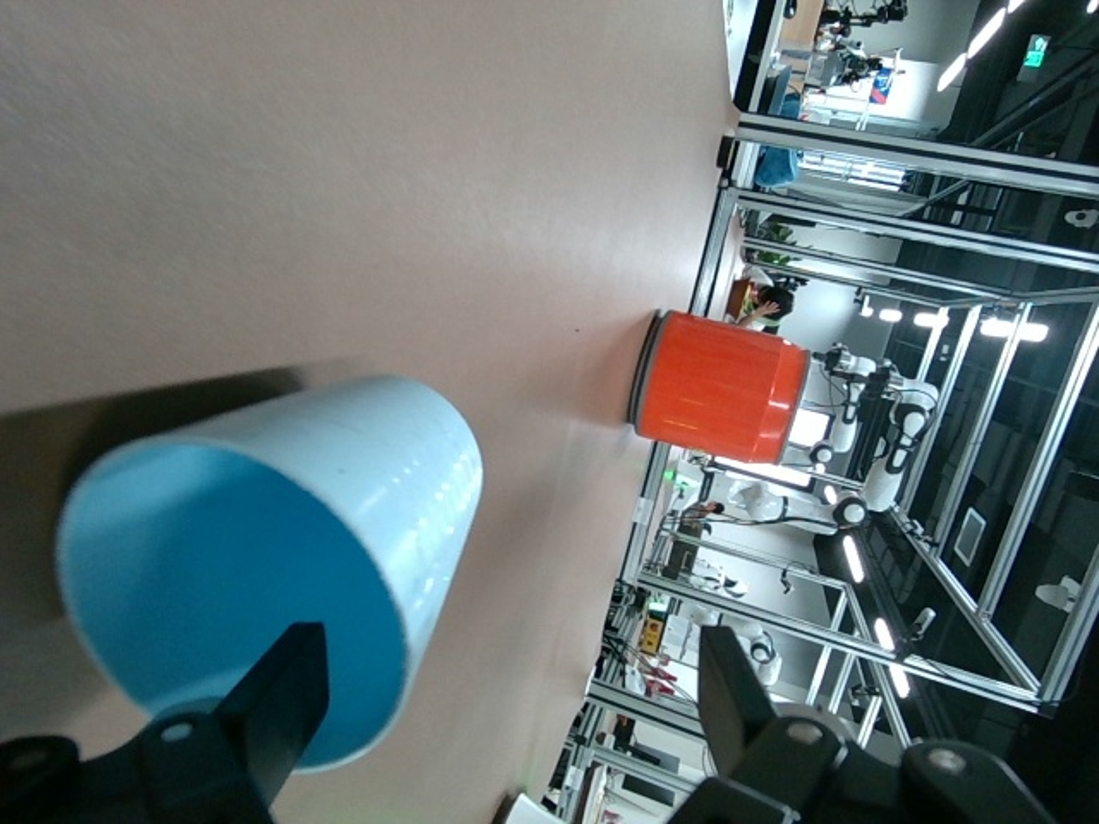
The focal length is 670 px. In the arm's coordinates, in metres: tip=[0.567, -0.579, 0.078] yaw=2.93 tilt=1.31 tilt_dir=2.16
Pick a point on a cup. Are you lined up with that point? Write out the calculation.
Cup: pixel (196, 496)
Spot straight below the gripper: (279, 587)
Offset right in the image: about 0.003 m
Offset up in the image: about 0.030 m
Image right, in the arm's axes = (cos(yaw), sin(yaw)) = (cos(2.93), sin(2.93)) = (-0.978, 0.210)
Image up, in the arm's axes = (-sin(yaw), cos(yaw)) = (-0.210, -0.978)
Move = offset right * image right + offset up * image up = 0.003 * (-0.978, 0.210) + 0.030 * (-0.210, -0.978) = (-0.009, -0.029) m
Target = tip + move = (0.567, -0.579) + (-0.009, -0.029) = (0.558, -0.608) m
Length of the move = sqrt((-0.009)^2 + (-0.029)^2) = 0.030 m
Lined up (within 0.02 m)? 0.030 >= 0.02, so no
